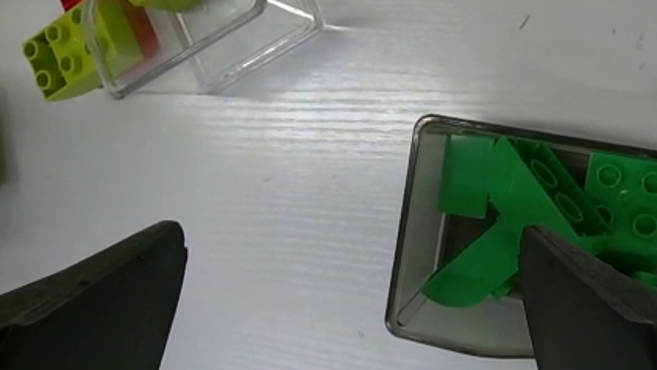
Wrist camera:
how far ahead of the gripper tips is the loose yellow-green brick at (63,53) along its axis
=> It's 14.1 centimeters.
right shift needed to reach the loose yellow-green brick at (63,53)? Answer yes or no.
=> no
